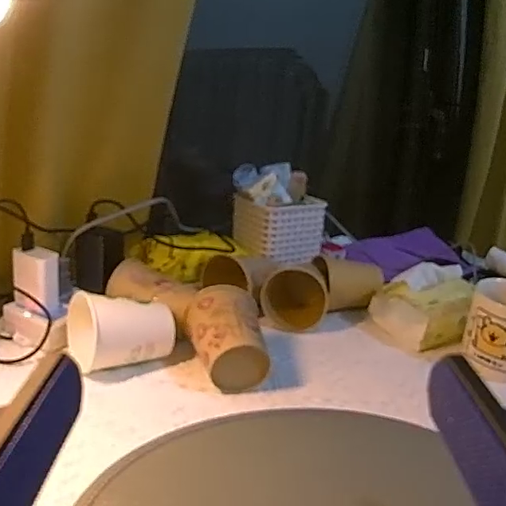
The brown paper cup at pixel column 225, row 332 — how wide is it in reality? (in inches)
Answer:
2.4in
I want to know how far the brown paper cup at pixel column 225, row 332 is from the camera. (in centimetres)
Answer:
40.5cm
